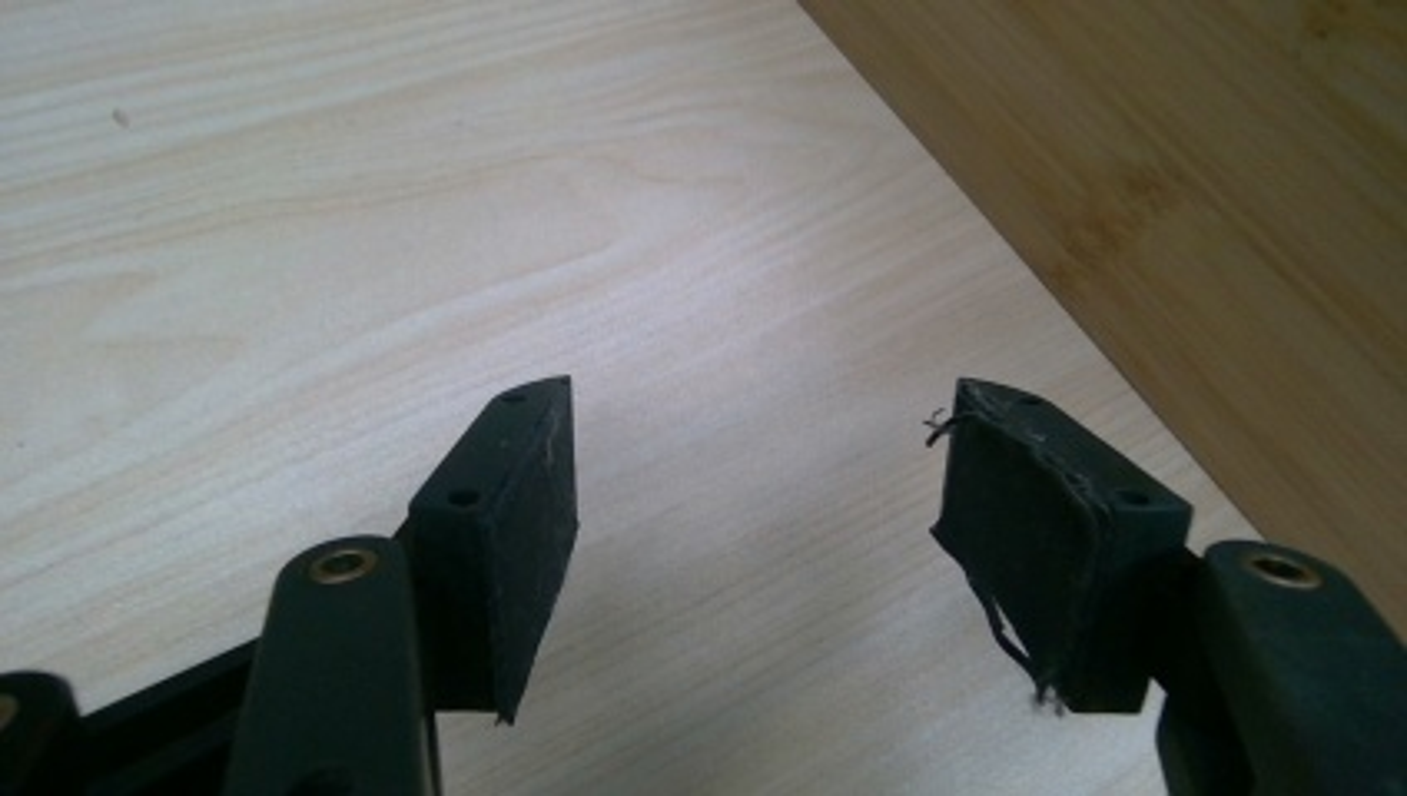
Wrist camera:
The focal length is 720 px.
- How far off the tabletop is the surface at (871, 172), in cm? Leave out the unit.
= 0.0
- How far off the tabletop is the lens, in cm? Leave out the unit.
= 11.8
